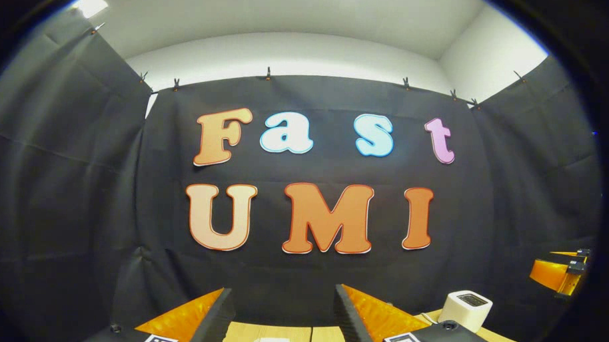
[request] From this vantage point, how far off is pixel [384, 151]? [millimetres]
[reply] 913 millimeters
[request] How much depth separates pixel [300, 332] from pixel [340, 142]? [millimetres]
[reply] 341 millimeters
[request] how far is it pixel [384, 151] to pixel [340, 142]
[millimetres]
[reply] 209 millimeters
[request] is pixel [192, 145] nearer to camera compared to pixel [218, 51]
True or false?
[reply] True
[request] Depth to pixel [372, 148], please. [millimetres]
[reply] 916 millimeters
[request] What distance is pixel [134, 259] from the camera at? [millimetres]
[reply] 623 millimeters
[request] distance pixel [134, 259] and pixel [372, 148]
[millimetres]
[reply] 1204 millimeters
